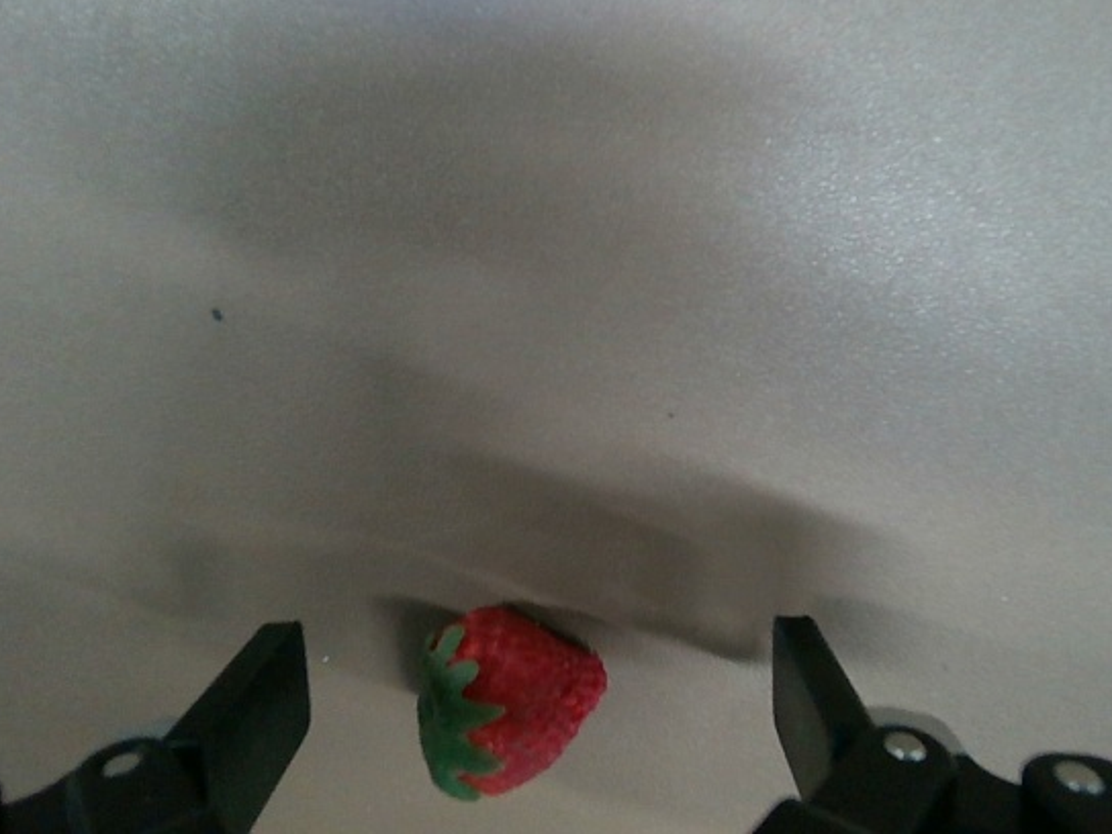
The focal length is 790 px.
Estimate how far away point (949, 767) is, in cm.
9.9
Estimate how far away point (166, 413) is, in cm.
15.3
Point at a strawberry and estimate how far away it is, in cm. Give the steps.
Pixel: (510, 696)
Edge pixels: (426, 671), (565, 745)
Size in pixels = √((565 - 426)² + (745 - 671)²) = 157 px
True size ≈ 2.8 cm
Depth = focal length × true size / size in pixels = 790 × 2.8 / 157 = 14.1 cm
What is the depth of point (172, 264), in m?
0.146
